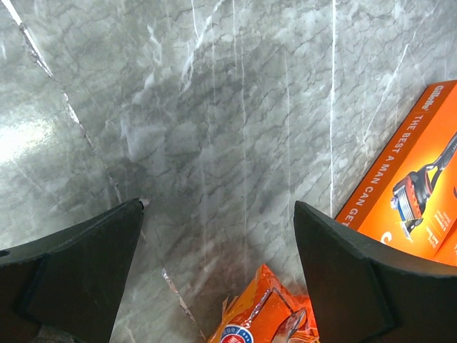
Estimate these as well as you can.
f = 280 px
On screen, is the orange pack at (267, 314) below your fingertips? Yes.
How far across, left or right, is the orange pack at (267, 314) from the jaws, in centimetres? 3.0 centimetres to the right.
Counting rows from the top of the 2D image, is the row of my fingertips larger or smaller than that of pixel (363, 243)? Smaller.
